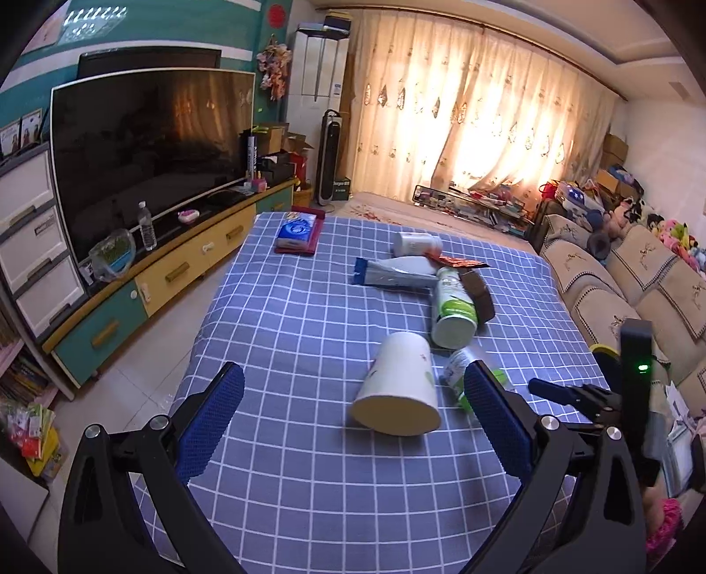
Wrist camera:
From the lens, the TV at x=146, y=155 is about 99.3 centimetres away.
Given the blue checked tablecloth at x=309, y=336 and the red wrapper at x=461, y=263, the farther one from the lens is the red wrapper.
In this photo, of the white paper cup at x=399, y=389 and the low cabinet at x=168, y=274, the more distant one is the low cabinet.
A string stretched from the point at x=231, y=100 to the low cabinet at x=168, y=274 would measure 122.2 centimetres.
